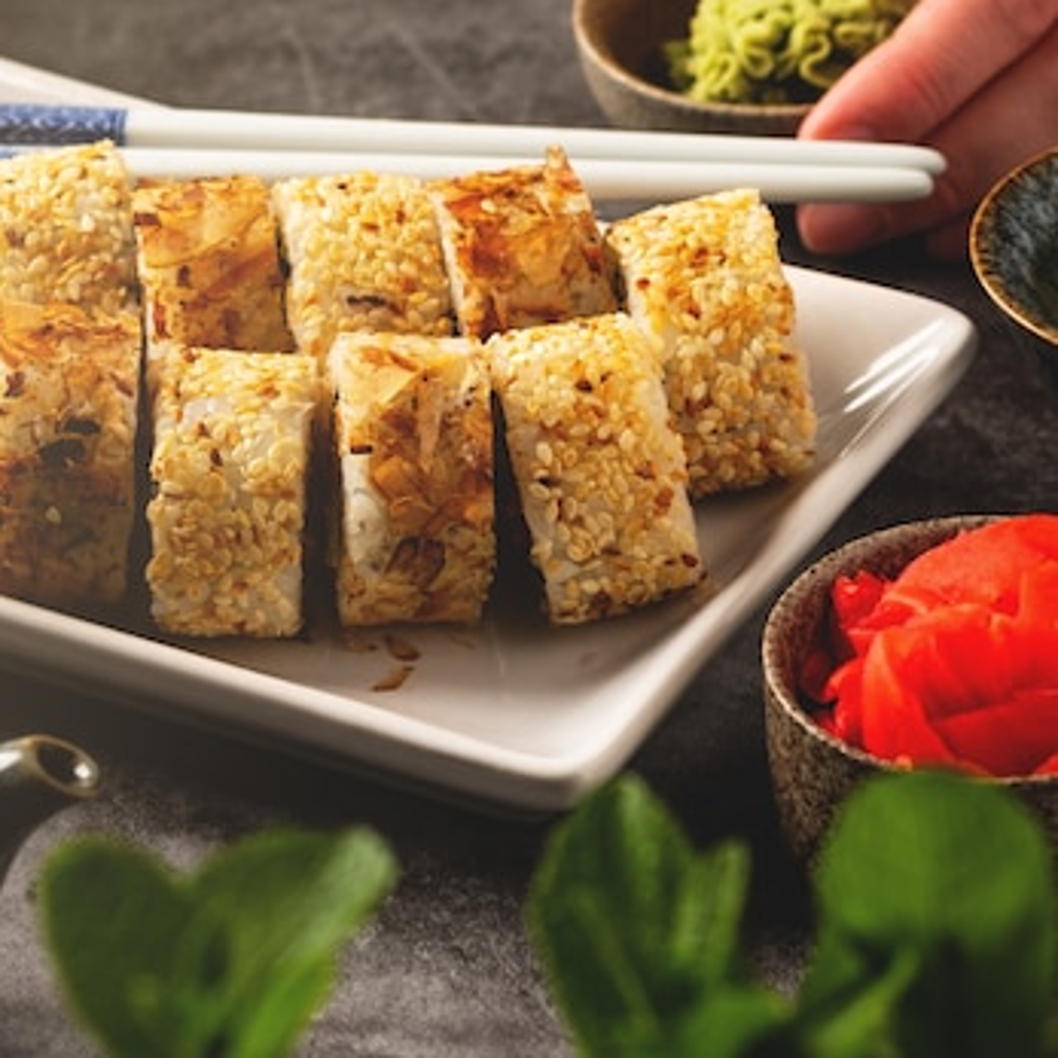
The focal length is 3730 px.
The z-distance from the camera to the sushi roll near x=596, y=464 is 51 cm.
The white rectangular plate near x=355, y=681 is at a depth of 51 cm.
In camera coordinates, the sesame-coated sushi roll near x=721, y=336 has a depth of 54 cm.
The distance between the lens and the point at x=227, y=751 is 51 cm.
